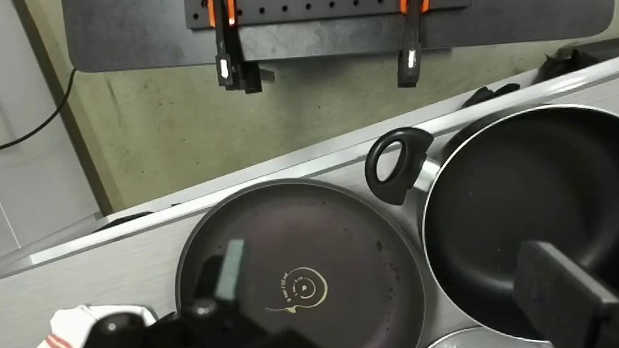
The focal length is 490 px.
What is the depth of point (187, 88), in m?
1.567
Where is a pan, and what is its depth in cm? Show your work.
Location: (343, 229)
Opposite edges: (193, 229), (425, 300)
Apparent size = sqrt((425 - 193)^2 + (300 - 229)^2) = 243 px
Actual size: about 29.5 cm
Distance from the camera = focal length * actual size / apparent size = 490 * 29.5 / 243 = 59.5 cm
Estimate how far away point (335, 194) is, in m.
0.589
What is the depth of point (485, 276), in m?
0.584
